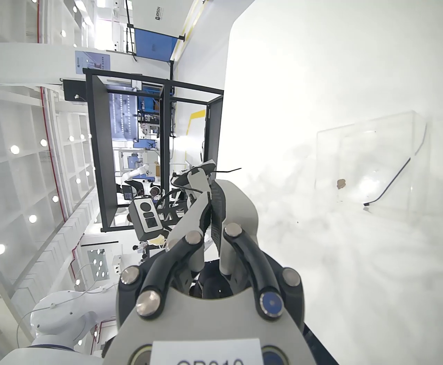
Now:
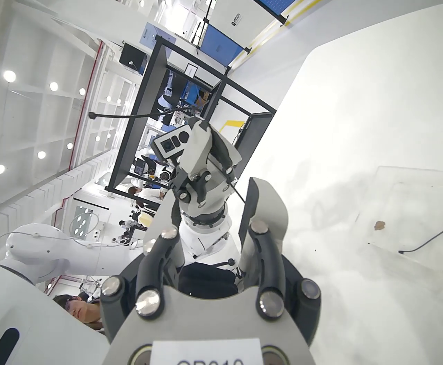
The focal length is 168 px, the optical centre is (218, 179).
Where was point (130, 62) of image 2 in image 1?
[76, 95]
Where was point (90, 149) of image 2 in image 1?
[76, 193]
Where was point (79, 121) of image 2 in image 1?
[54, 172]
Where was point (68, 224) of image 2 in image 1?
[86, 271]
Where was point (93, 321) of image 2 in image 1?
hidden
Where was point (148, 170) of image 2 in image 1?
[137, 192]
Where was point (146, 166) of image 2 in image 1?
[134, 189]
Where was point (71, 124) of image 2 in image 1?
[47, 178]
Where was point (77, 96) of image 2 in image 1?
[41, 149]
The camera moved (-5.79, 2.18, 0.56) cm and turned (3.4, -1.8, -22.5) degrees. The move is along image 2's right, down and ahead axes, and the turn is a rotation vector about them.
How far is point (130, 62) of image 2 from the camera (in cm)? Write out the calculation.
In image 1: (76, 95)
Lens distortion: too large to triangulate
Depth ~ 332.0 cm
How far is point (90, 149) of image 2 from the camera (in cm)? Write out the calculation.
In image 1: (76, 193)
Lens distortion: too large to triangulate
Depth ~ 465.8 cm
